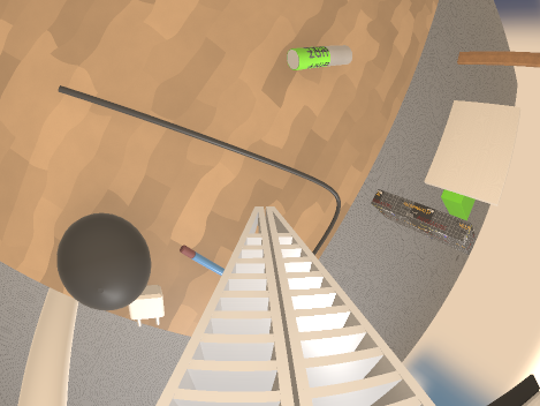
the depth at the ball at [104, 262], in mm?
Roughly 142 millimetres from the viewpoint.
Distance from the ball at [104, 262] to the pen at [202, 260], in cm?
Roughly 11.0 centimetres.
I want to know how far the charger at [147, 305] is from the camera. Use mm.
It's roughly 218 millimetres from the lens.
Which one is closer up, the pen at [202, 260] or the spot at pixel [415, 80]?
The pen at [202, 260] is nearer.
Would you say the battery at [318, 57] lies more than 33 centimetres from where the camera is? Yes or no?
no
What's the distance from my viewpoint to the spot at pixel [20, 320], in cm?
Approximately 86.0 centimetres.
